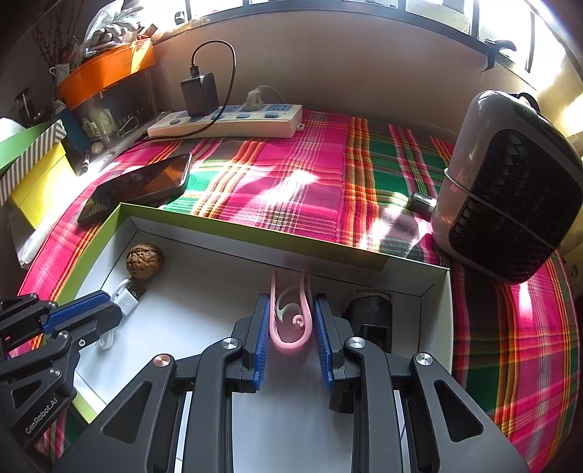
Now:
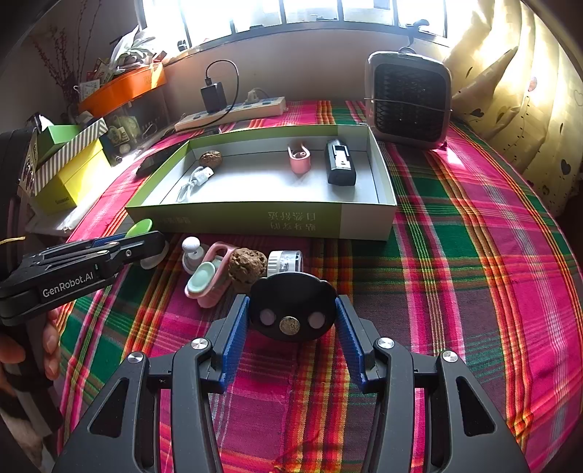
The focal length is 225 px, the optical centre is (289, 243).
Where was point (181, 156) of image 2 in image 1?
[111, 232]
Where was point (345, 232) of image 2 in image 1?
out of view
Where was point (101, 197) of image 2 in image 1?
[51, 235]
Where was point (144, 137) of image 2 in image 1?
[119, 134]
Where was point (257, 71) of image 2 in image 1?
[271, 60]
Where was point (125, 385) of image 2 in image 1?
on the gripper
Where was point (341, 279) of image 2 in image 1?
out of view
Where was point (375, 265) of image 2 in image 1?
out of view
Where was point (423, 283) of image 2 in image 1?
out of view
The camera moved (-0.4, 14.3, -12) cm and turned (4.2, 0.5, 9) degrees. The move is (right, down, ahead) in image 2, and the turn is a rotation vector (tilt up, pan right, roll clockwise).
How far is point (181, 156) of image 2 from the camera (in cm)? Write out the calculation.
In image 1: (111, 232)
Lens distortion: too large to triangulate
Depth by eye ≈ 25.8 cm
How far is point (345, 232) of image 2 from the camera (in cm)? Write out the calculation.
In image 1: out of view, so can't triangulate
Depth by eye ≈ 15.8 cm
